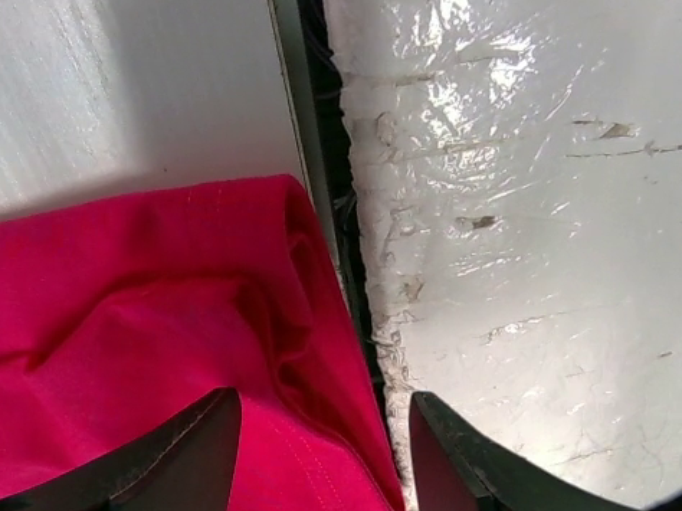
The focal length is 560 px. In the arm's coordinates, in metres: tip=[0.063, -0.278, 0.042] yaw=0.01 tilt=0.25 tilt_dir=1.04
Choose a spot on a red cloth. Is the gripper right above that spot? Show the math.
Red cloth: pixel (55, 334)
Spot straight below the gripper: (318, 364)
Offset right in the picture ≈ -0.069 m
Offset up in the picture ≈ 0.016 m
Picture right, in the arm's axes = (cos(yaw), sin(yaw)) = (cos(0.01), sin(0.01)) = (1.000, 0.010)
Picture up, in the arm's axes = (-sin(yaw), cos(yaw)) = (-0.010, 1.000)
Move = offset right × picture right + offset up × picture up = -0.069 × (1.000, 0.010) + 0.016 × (-0.010, 1.000) = (-0.069, 0.015) m
Goal = tip + move = (0.063, -0.278) + (-0.069, 0.015) = (-0.006, -0.263) m
Length of the move = √((-0.069)² + 0.015²) = 0.071 m
Lined up (within 0.02 m)? 0.071 ≥ 0.02, so no
